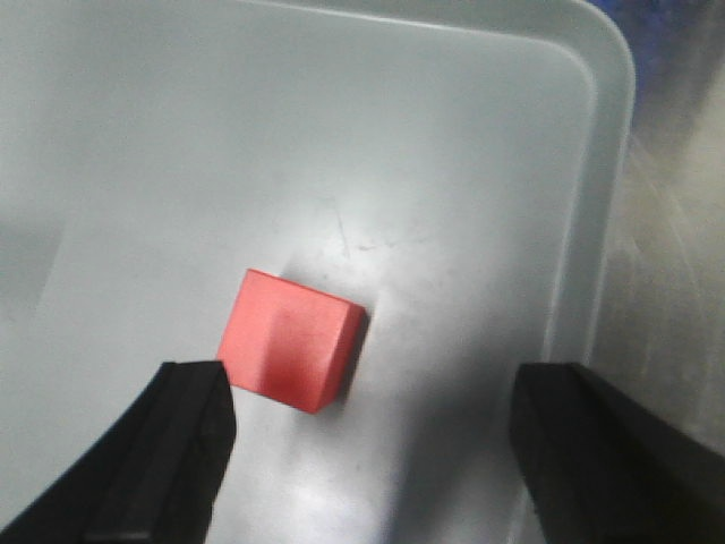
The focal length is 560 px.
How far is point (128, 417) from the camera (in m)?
0.095
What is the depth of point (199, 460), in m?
0.095
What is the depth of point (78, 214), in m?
0.219
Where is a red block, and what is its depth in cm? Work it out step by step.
Position in the image: (288, 339)
Edges: (268, 397), (306, 288)
Apparent size = √((306 - 268)² + (397 - 288)²) = 115 px
Actual size ≈ 3.3 cm
Distance = focal length · actual size / apparent size = 560 · 3.3 / 115 = 16.1 cm
